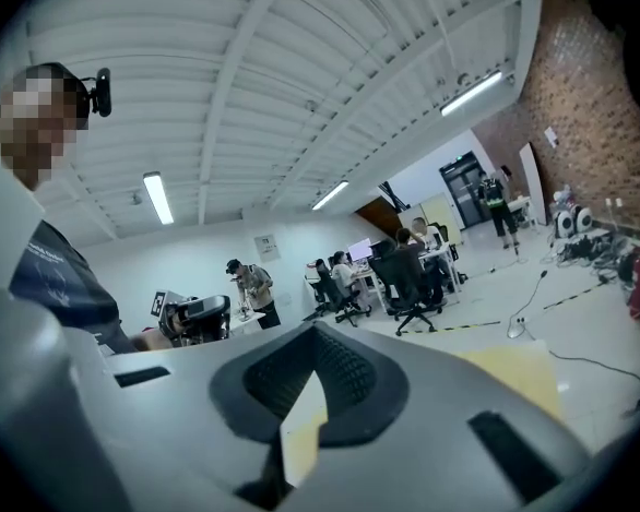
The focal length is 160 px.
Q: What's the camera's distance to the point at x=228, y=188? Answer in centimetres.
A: roughly 230.1 centimetres
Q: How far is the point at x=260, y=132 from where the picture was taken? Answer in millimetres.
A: roughly 1525 millimetres
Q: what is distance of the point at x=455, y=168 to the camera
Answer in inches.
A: roughly 212.6 inches
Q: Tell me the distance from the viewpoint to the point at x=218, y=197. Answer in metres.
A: roughly 2.395 metres
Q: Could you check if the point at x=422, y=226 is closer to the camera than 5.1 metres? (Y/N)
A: Y
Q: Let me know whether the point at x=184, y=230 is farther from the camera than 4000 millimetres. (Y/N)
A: N
